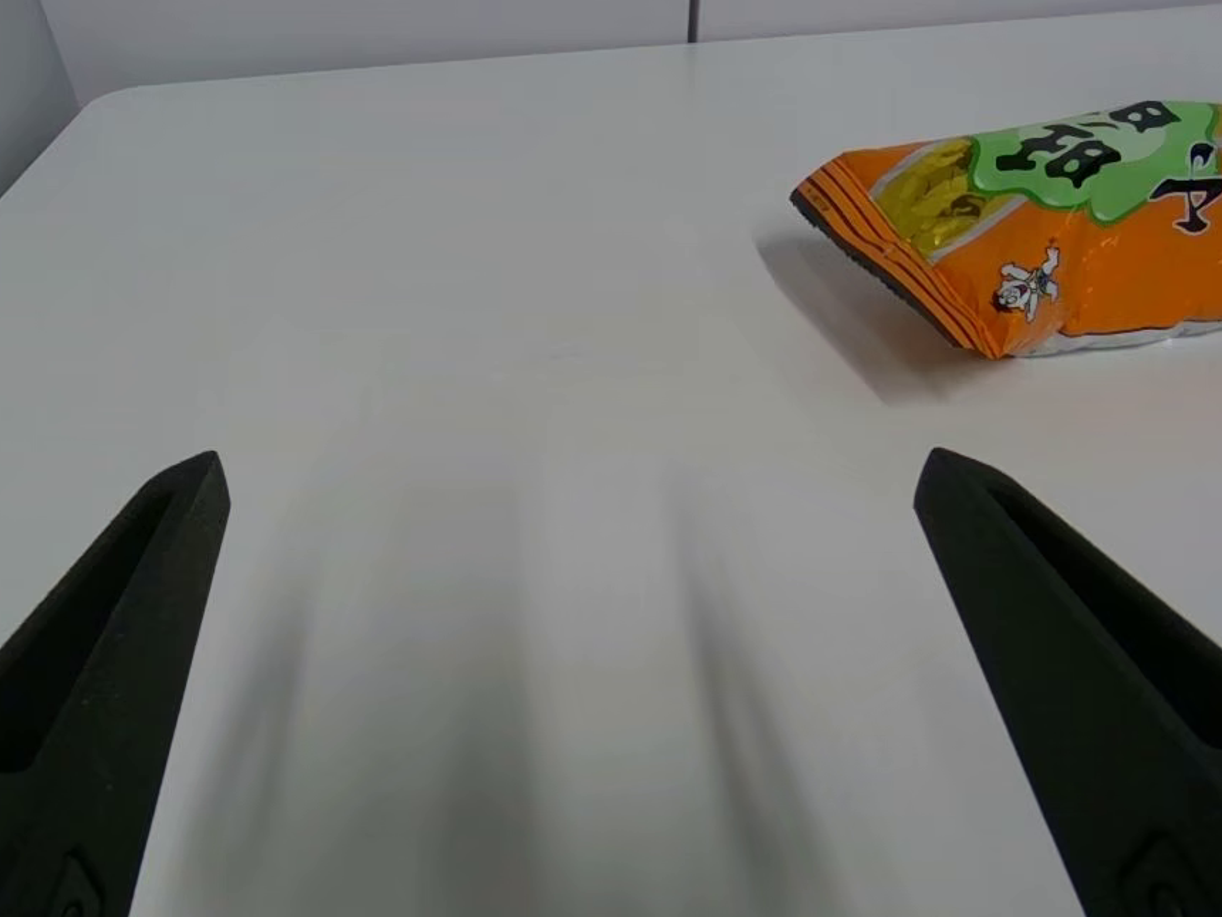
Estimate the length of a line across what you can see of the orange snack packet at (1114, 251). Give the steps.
Real span ~ 7.2 cm
Edge pixels: (1092, 114), (1130, 343)
Span in the image = sqrt((1130 - 1092)**2 + (343 - 114)**2) = 232 px
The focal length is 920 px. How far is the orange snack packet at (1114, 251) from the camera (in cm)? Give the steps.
Depth = focal length * real span / span in the image = 920 * 7.2 / 232 = 28.6 cm
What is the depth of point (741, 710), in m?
0.209
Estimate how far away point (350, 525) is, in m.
0.263
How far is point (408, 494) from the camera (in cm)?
27.2
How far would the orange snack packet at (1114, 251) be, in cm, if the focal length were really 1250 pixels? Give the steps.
Depth = focal length * real span / span in the image = 1250 * 7.2 / 232 = 38.8 cm
